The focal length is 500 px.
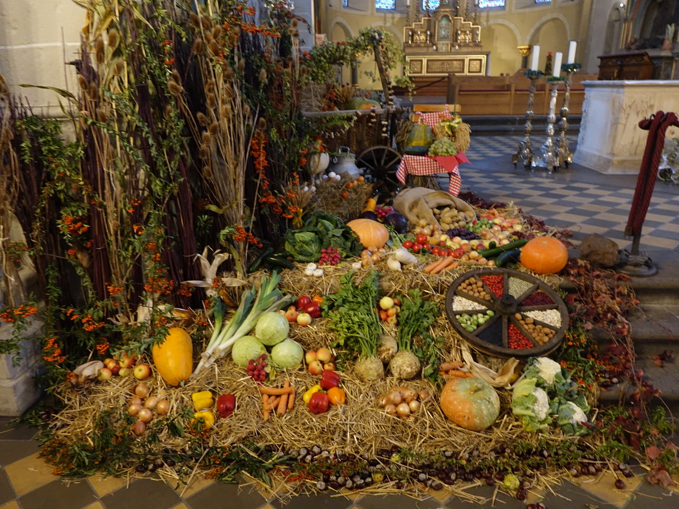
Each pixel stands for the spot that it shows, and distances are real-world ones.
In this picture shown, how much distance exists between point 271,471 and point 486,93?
14.0 metres

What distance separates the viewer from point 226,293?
130 inches

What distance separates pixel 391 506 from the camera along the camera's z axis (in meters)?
2.32

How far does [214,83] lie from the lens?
291cm

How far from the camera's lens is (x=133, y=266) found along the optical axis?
10.0ft

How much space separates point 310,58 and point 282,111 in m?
1.93

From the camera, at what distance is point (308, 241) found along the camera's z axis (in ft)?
12.4

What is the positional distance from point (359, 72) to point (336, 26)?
7.88ft

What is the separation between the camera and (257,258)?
12.0ft

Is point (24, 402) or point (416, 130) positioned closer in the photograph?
point (24, 402)

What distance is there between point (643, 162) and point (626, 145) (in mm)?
4627

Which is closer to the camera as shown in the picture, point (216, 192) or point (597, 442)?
point (597, 442)

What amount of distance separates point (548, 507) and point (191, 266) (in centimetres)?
242

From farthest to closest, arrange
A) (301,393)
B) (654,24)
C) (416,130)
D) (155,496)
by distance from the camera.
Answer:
(654,24) → (416,130) → (301,393) → (155,496)

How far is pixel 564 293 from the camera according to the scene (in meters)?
3.44

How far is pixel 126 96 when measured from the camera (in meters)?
2.74

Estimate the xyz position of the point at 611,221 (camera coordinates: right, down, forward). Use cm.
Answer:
(280, -34, 508)

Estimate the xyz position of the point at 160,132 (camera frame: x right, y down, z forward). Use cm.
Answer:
(-106, -72, 293)

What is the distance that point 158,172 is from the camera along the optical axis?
2916 millimetres

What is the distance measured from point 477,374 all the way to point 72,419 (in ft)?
7.84

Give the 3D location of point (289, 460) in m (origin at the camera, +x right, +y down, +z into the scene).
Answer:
(-0.26, 1.06, 2.55)

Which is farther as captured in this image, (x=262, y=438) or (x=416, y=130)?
(x=416, y=130)

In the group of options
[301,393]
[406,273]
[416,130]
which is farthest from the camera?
[416,130]
